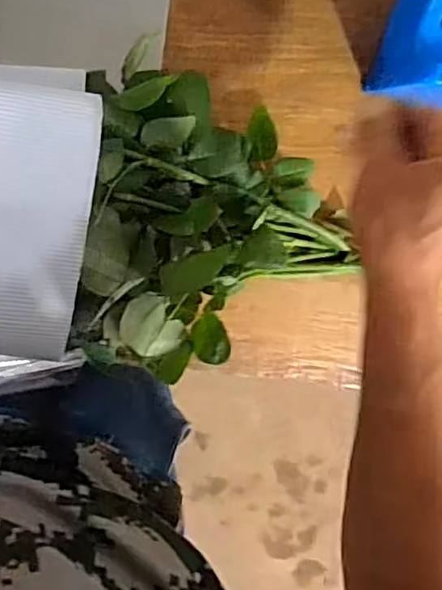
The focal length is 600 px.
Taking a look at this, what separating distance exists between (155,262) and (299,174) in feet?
0.471

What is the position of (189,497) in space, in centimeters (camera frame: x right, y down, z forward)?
(-8.8, 43.6, 145.8)

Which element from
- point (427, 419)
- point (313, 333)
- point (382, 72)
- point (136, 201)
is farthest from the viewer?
point (313, 333)

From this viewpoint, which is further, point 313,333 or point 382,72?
point 313,333

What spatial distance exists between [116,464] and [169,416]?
113 millimetres

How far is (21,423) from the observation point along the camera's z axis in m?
0.487

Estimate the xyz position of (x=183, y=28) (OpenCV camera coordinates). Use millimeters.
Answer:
(-33, -246, 521)

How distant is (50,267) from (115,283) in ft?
0.166

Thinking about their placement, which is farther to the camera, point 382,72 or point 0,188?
point 382,72

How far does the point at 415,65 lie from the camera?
0.505m

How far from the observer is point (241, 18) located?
1.744 ft

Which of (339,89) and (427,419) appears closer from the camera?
(427,419)

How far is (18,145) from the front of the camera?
411 millimetres

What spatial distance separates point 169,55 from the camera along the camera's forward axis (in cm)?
52.5

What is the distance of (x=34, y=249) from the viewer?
1.430 ft

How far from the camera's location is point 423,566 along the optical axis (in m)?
0.405

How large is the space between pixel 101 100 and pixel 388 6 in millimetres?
300

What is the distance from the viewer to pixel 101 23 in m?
0.691

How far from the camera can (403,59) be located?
513 millimetres

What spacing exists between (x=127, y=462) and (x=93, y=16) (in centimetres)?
51.7

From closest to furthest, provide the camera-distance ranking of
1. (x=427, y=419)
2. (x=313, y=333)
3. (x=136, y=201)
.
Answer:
(x=427, y=419) < (x=136, y=201) < (x=313, y=333)

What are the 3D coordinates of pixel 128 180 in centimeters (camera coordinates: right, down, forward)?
(-7.3, -9.1, 45.8)

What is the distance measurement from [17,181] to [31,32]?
1.192 ft
